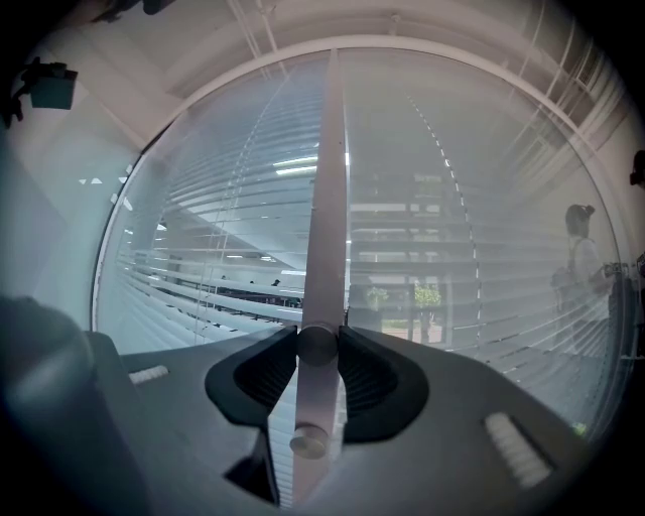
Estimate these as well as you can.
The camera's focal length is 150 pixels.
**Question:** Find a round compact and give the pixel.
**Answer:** I don't see any round compact in this image.

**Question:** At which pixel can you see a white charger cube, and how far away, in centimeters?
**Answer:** I don't see the white charger cube anywhere in the frame.

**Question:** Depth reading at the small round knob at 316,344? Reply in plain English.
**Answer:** Somewhere near 7.9cm.

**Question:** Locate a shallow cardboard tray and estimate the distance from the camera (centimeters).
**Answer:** This image doesn't seem to have a shallow cardboard tray in it.

